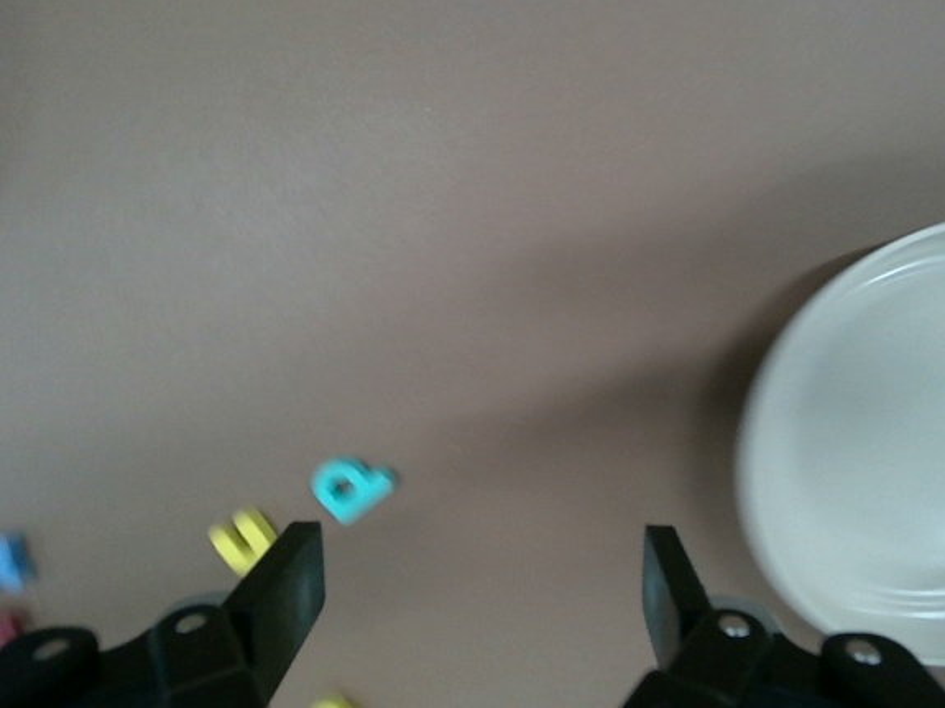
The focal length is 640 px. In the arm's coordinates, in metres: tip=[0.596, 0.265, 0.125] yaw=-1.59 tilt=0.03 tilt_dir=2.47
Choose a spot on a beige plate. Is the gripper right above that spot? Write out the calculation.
Beige plate: at (919, 431)
Spot straight below the gripper: (508, 408)
Offset right in the picture ≈ 0.184 m
Offset up in the picture ≈ -0.010 m
Picture right, in the arm's axes = (cos(yaw), sin(yaw)) = (cos(-1.59), sin(-1.59)) = (-0.019, -1.000)
Picture up, in the arm's axes = (-sin(yaw), cos(yaw)) = (1.000, -0.019)
Move = offset right × picture right + offset up × picture up = 0.184 × (-0.019, -1.000) + (-0.010) × (1.000, -0.019) = (-0.013, -0.184) m
Goal = tip + move = (0.596, 0.265) + (-0.013, -0.184) = (0.583, 0.081) m
Distance to move = √((-0.013)² + (-0.184)²) = 0.184 m
Lined up (within 0.02 m)? 0.184 ≥ 0.02, so no
